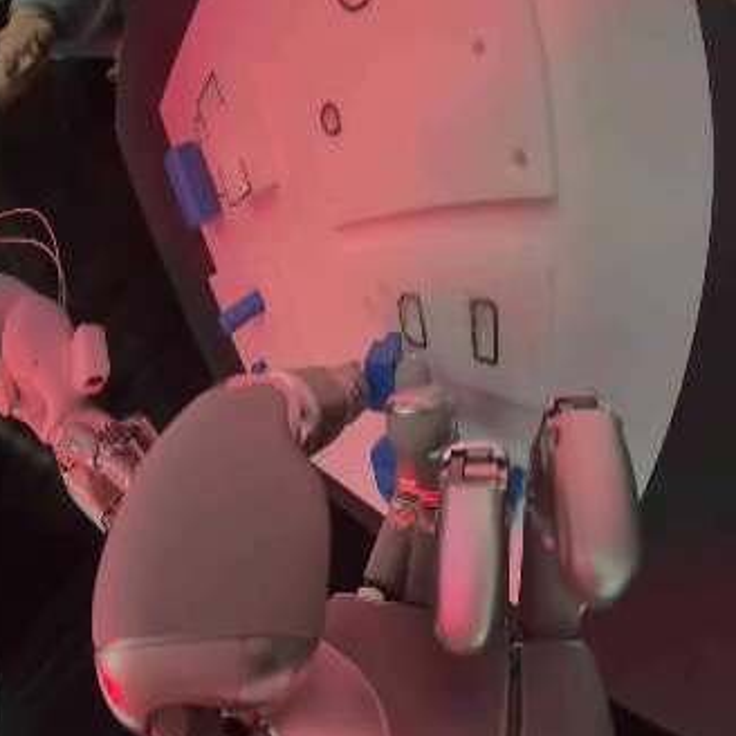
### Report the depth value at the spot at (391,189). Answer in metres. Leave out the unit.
0.120

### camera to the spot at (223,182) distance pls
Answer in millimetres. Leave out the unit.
186

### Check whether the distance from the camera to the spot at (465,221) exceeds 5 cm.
Yes

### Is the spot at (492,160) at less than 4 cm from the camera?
No

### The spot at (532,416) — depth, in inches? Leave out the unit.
4.9

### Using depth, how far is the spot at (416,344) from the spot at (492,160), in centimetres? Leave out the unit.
7.9

